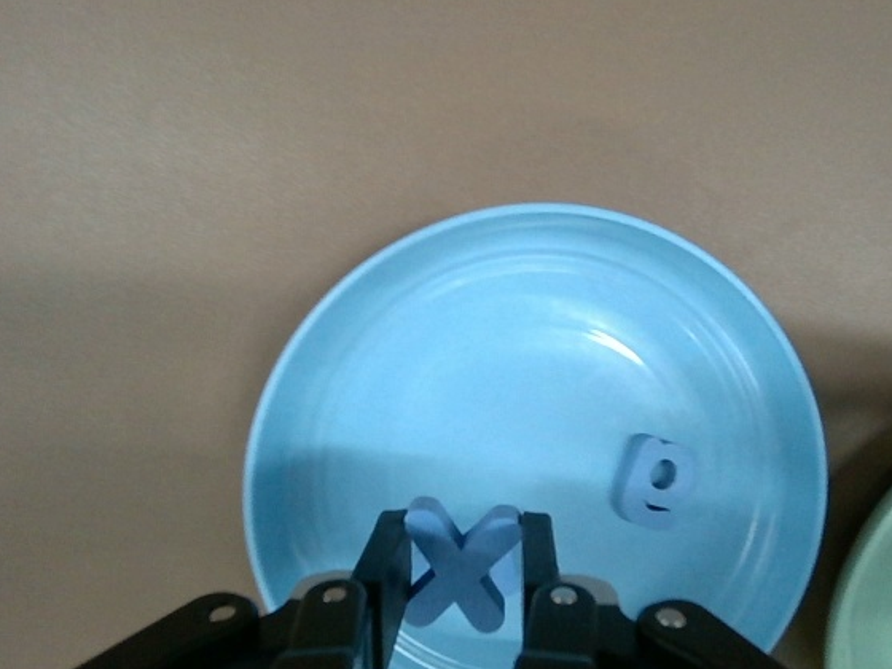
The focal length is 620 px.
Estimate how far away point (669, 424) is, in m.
0.224
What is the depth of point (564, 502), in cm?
22.6
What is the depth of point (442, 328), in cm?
21.8
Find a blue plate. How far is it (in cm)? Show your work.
Pixel: (486, 367)
Opposite edges: (264, 392), (820, 439)
Size in pixels = √((820 − 264)² + (439 − 392)²) = 558 px
Physical size ≈ 18.2 cm
Distance from the camera = focal length × physical size ÷ size in pixels = 620 × 18.2 ÷ 558 = 20.2 cm
